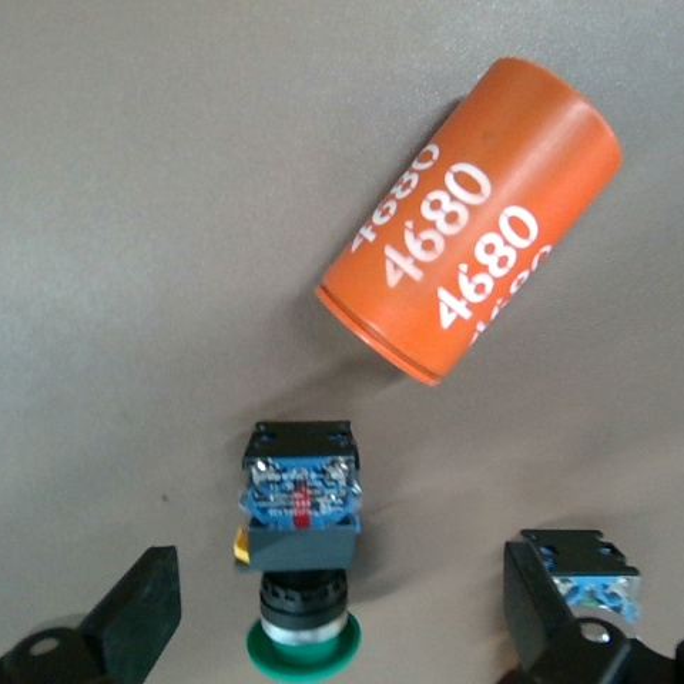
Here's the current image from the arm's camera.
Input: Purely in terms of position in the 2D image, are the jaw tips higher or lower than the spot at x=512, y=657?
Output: Higher.
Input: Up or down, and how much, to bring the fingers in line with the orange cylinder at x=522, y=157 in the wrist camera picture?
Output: Up 111 mm.
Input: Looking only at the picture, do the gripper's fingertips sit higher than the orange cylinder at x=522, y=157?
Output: No.
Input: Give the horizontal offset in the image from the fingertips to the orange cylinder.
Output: Right 45 mm.
